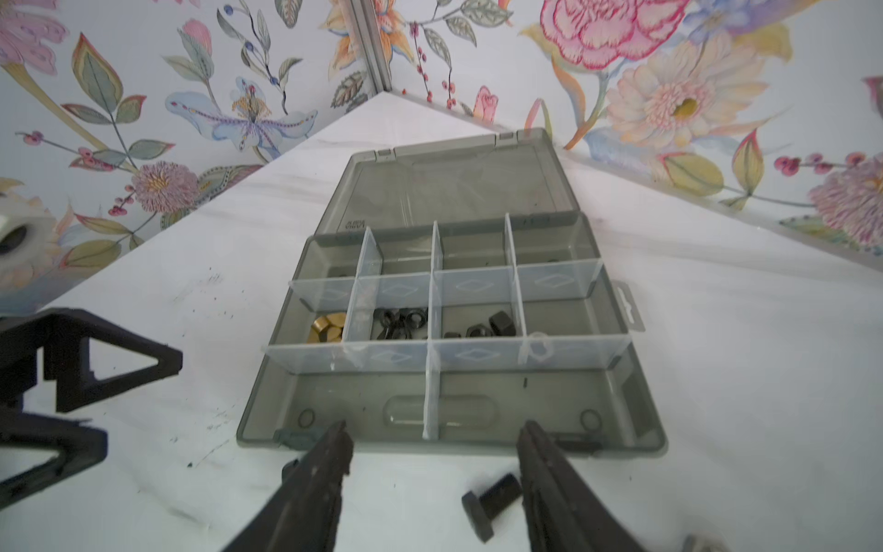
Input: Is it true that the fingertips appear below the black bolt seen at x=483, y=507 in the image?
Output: No.
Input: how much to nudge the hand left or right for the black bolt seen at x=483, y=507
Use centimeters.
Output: Probably 4 centimeters to the right.
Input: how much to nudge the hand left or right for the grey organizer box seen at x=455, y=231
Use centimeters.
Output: Probably 3 centimeters to the right.
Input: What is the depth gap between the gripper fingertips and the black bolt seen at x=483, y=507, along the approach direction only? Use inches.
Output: Roughly 2 inches.
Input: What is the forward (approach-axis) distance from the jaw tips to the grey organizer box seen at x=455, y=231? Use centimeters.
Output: Looks like 25 centimeters.
